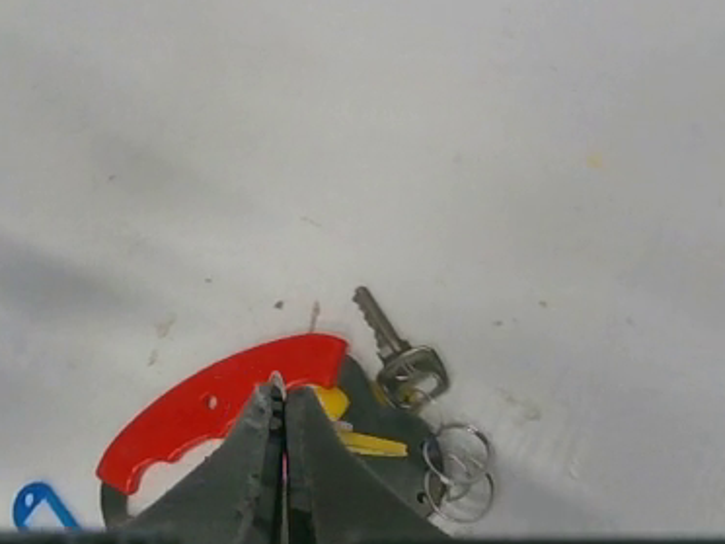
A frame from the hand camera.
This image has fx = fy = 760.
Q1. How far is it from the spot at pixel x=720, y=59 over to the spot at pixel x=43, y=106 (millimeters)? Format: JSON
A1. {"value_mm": 303}

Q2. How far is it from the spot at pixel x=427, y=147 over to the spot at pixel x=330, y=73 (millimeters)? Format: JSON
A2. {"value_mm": 59}

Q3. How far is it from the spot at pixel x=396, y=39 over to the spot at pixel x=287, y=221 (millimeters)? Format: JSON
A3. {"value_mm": 89}

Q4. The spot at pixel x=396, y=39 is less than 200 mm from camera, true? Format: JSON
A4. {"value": false}

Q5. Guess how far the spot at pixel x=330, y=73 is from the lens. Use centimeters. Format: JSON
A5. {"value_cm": 33.1}

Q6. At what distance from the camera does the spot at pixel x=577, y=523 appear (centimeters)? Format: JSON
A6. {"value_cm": 25.0}

